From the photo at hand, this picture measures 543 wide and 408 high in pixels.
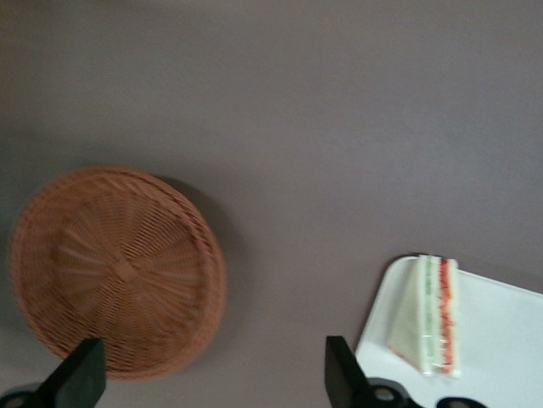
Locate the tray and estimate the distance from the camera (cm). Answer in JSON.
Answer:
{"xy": [517, 365], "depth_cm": 51.3}

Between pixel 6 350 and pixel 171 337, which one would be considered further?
pixel 6 350

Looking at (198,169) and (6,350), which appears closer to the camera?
(198,169)

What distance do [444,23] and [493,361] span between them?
447 millimetres

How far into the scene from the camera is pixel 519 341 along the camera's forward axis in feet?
1.670

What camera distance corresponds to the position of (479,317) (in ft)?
1.668

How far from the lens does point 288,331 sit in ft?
1.745

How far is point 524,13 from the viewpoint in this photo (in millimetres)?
458

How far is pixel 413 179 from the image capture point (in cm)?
49.2

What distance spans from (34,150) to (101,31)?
7.42 inches

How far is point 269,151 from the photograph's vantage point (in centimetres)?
49.9

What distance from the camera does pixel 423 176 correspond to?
1.609 ft

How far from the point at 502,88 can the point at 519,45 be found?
0.051 meters

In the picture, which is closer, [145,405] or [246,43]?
[246,43]

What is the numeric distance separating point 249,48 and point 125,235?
30.1cm

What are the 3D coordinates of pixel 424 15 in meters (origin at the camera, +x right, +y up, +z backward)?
(0.185, 0.228, -0.465)

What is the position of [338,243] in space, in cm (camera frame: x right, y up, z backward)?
(9.0, -5.4, -51.0)

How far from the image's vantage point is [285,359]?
538mm
